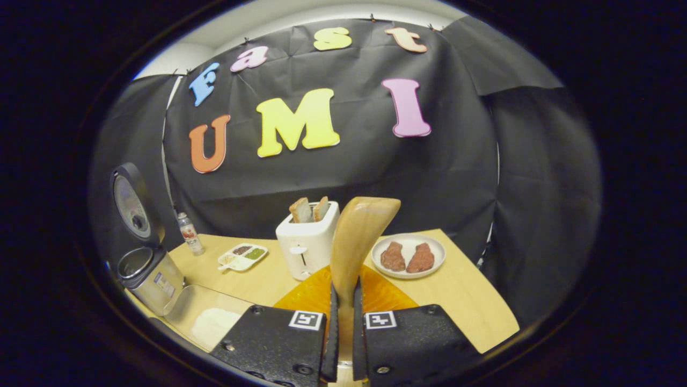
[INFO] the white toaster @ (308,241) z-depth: 33 cm
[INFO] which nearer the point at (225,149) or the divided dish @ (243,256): the divided dish @ (243,256)
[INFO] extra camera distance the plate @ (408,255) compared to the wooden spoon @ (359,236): 34 cm
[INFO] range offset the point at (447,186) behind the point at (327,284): 55 cm
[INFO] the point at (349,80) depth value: 57 cm
